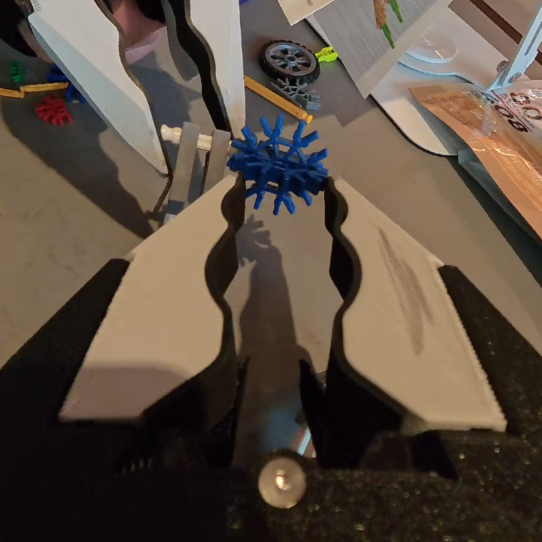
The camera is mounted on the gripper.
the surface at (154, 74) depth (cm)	25.7
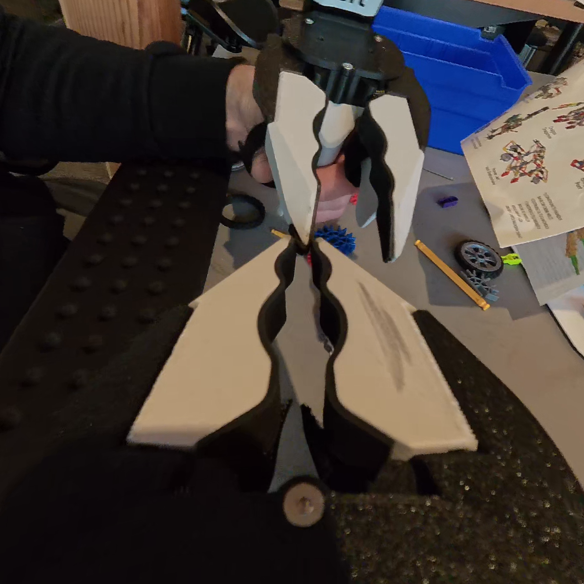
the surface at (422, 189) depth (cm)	39.7
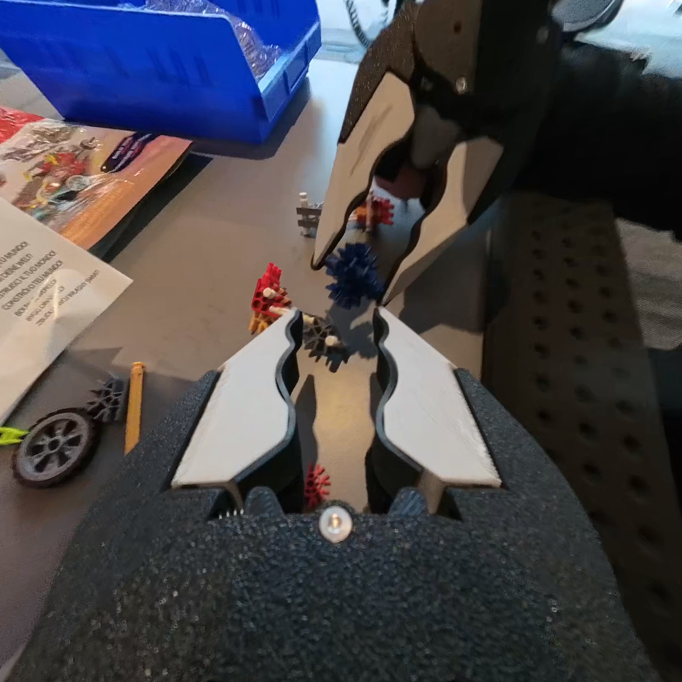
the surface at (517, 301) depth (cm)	20.0
